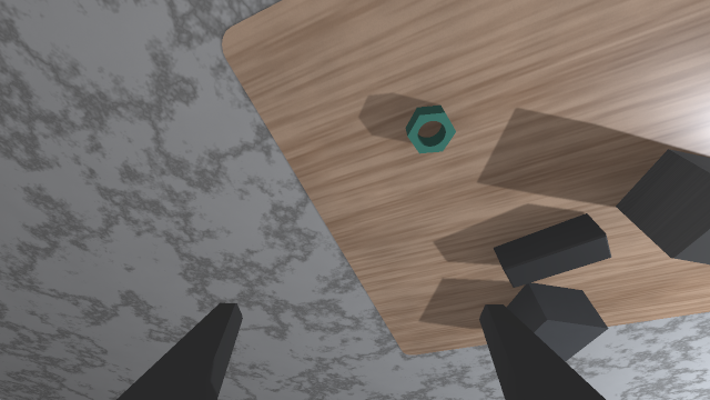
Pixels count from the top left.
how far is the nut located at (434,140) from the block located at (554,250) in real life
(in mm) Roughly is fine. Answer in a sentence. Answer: A straight line from the block located at (554,250) to the nut located at (434,140) would be 129 mm long.
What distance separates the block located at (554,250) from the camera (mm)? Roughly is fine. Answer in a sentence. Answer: The block located at (554,250) appears at a camera distance of 224 mm.
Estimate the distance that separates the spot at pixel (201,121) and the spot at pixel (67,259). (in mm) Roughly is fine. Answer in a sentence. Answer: The Euclidean distance from the spot at pixel (201,121) to the spot at pixel (67,259) measures 231 mm.
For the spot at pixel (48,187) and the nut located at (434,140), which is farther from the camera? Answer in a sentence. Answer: Between the spot at pixel (48,187) and the nut located at (434,140), the more distant from the lens is the spot at pixel (48,187).
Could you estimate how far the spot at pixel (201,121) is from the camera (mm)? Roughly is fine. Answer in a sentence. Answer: The spot at pixel (201,121) has a depth from the camera of 199 mm.
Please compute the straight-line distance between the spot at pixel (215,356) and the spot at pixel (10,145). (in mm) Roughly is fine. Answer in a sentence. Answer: Measured in 3D, the distance from the spot at pixel (215,356) to the spot at pixel (10,145) is 253 mm.
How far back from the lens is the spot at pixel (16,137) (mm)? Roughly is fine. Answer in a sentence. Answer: The spot at pixel (16,137) appears at a camera distance of 212 mm.
